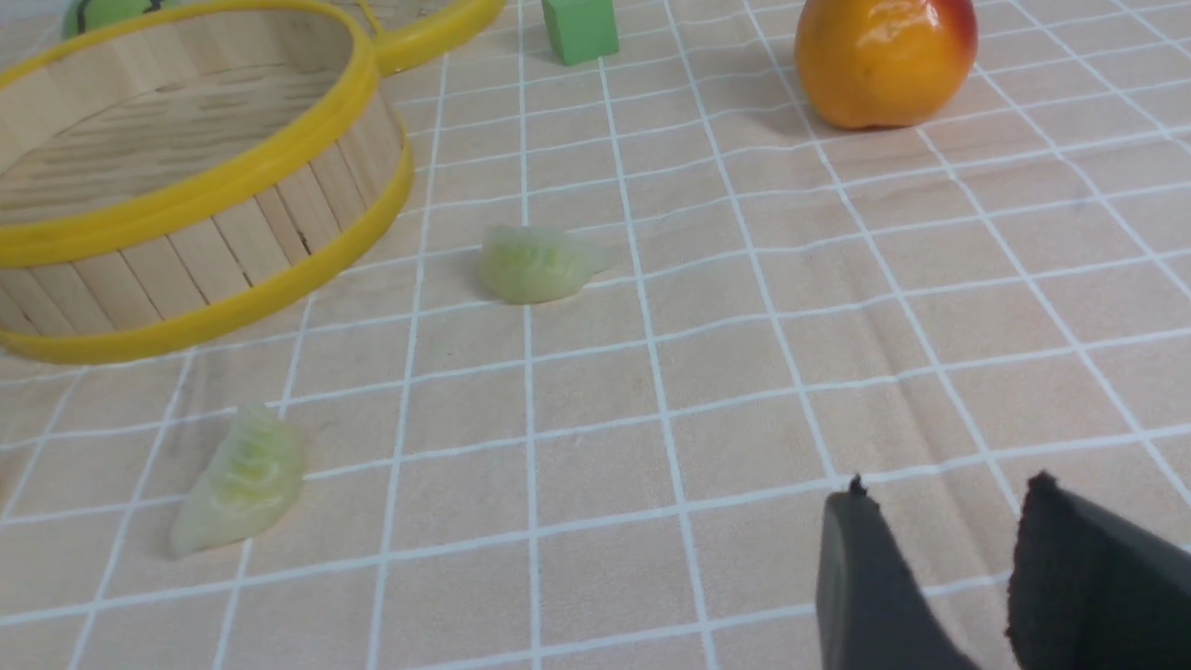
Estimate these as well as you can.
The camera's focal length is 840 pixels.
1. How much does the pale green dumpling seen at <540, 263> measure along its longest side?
about 5.4 cm
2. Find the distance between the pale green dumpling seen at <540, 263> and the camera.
about 34.0 cm
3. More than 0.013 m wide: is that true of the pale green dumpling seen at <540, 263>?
yes
